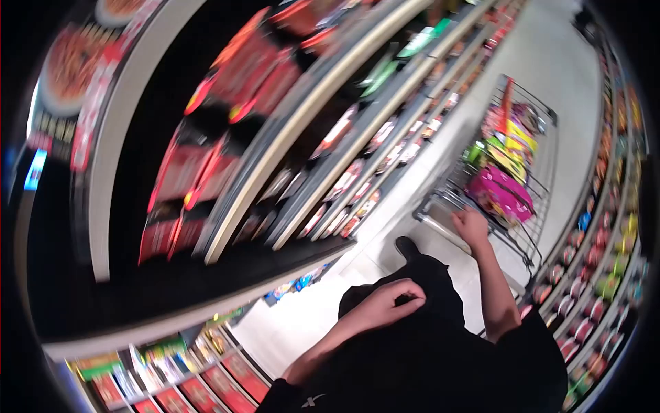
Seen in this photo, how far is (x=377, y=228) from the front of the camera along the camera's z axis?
4.897 feet

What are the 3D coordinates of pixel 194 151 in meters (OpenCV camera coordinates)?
(-0.217, -0.089, 0.272)

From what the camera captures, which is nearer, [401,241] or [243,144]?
[243,144]

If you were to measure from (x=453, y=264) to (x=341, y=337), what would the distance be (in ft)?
4.75

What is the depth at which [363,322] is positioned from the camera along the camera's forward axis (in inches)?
14.48

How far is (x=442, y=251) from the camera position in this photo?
1.43 meters

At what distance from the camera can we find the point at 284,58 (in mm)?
260

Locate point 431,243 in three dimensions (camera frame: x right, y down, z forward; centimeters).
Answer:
(72.0, 25.7, 141.9)

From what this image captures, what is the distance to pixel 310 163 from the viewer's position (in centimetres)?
66.1

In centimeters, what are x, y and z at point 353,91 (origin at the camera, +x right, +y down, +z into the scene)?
(5.7, -32.1, 51.7)

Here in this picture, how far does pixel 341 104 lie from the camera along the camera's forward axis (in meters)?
0.53

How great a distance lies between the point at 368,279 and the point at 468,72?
5.429ft

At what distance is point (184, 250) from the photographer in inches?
15.36

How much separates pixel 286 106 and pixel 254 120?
68mm

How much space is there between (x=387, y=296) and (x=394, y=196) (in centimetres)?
111.3

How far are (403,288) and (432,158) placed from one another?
3.964 ft

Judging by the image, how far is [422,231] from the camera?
141.4 centimetres

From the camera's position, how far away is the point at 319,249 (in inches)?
42.22

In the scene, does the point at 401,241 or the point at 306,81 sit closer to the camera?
the point at 306,81

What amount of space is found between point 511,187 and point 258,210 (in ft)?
2.69

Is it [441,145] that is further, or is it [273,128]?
[441,145]
